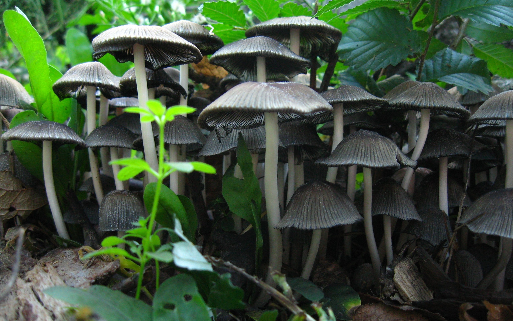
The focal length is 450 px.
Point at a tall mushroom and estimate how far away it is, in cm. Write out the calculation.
Location: (47, 139)
Endpoints: (39, 121), (65, 238)
Size in pixels = sqrt((65 - 39)^2 + (238 - 121)^2) = 120 px
Real size: about 5.6 cm
Distance from the camera = focal length * real size / size in pixels = 450 * 5.6 / 120 = 21.0 cm
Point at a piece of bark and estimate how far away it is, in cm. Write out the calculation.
Location: (410, 282)
Endpoints: (398, 262), (421, 300)
Size in pixels = sqrt((421 - 398)^2 + (300 - 262)^2) = 44 px
Real size: about 1.9 cm
Distance from the camera = focal length * real size / size in pixels = 450 * 1.9 / 44 = 19.4 cm
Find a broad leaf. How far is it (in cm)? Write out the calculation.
Location: (378, 40)
Endpoints: (338, 51), (416, 31)
Size in pixels = sqrt((416 - 338)^2 + (51 - 31)^2) = 81 px
Real size: about 4.4 cm
Distance from the camera = focal length * real size / size in pixels = 450 * 4.4 / 81 = 24.4 cm
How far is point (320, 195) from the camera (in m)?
0.19
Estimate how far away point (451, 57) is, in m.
0.24
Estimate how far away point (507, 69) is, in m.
0.26
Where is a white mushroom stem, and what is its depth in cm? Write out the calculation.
Location: (142, 105)
Endpoints: (136, 43), (153, 181)
Size in pixels = sqrt((153 - 136)^2 + (181 - 43)^2) = 139 px
Real size: about 6.7 cm
Distance from the camera = focal length * real size / size in pixels = 450 * 6.7 / 139 = 21.7 cm
